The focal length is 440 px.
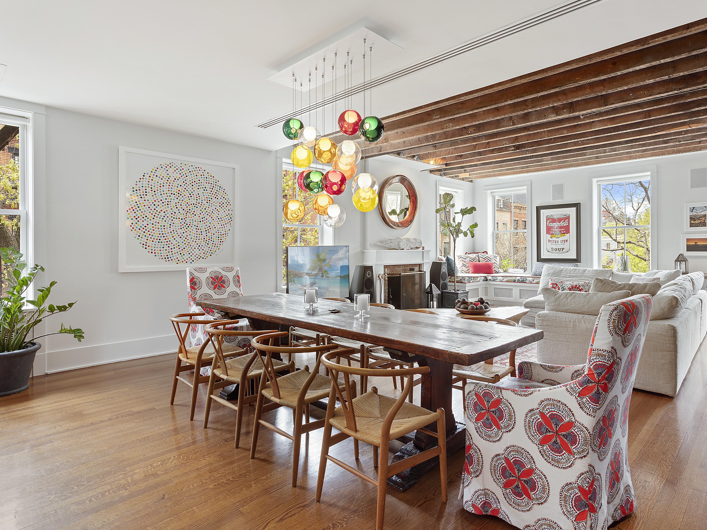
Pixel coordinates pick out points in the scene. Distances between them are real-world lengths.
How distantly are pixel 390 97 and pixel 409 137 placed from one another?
1.64 m

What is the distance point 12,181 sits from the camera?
4.36 metres

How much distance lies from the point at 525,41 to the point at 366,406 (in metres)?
2.54

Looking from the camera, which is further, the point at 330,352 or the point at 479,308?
the point at 479,308

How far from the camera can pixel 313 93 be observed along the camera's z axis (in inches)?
151

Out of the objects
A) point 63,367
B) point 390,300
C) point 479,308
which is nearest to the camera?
point 479,308

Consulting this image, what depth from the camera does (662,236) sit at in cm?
707

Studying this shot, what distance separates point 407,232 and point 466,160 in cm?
157

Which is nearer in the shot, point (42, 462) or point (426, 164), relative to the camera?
point (42, 462)

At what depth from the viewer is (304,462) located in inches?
98.6

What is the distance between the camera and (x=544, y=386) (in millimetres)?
2190

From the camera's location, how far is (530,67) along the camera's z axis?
3.25 meters

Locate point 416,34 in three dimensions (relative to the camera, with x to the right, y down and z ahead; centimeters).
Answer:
(41, -148, 279)

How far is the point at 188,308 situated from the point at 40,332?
135cm

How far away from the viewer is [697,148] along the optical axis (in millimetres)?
6290

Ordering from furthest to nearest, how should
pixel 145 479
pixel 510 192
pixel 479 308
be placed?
pixel 510 192 → pixel 479 308 → pixel 145 479

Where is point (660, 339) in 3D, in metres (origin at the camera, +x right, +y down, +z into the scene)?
(2.46, 0.60, 3.37)

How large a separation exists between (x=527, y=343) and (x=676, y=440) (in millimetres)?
1263

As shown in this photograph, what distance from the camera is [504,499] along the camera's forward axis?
186 centimetres

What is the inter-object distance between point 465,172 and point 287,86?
17.0 ft

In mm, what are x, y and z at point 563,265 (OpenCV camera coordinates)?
(4010, 11, 8145)

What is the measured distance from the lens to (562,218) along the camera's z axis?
8.13m

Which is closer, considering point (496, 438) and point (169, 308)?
point (496, 438)
